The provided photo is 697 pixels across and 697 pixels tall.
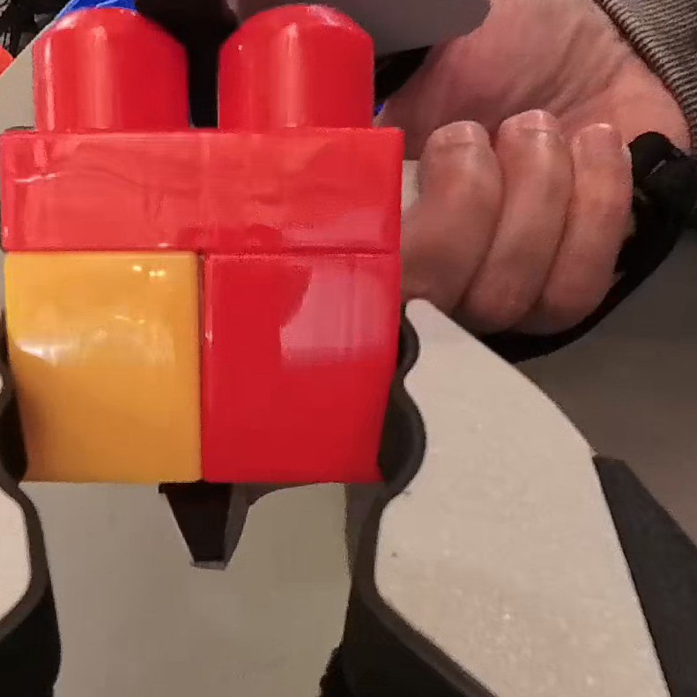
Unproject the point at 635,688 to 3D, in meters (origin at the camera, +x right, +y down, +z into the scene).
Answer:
(0.024, 0.030, 0.069)

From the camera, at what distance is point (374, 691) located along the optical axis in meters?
0.076

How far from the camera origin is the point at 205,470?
0.114 m

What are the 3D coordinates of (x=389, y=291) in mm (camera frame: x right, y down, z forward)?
(5, -9, 117)

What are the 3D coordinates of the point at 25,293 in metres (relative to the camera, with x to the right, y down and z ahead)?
(-0.052, -0.009, 0.106)

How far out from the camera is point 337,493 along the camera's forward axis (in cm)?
26.3

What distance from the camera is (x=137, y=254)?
11.0 centimetres

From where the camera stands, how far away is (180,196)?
110 mm

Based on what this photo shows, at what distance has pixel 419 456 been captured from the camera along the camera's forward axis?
93 mm

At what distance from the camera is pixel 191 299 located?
0.112 metres

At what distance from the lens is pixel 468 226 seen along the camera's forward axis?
181 millimetres

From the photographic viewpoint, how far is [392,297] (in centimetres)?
11.8
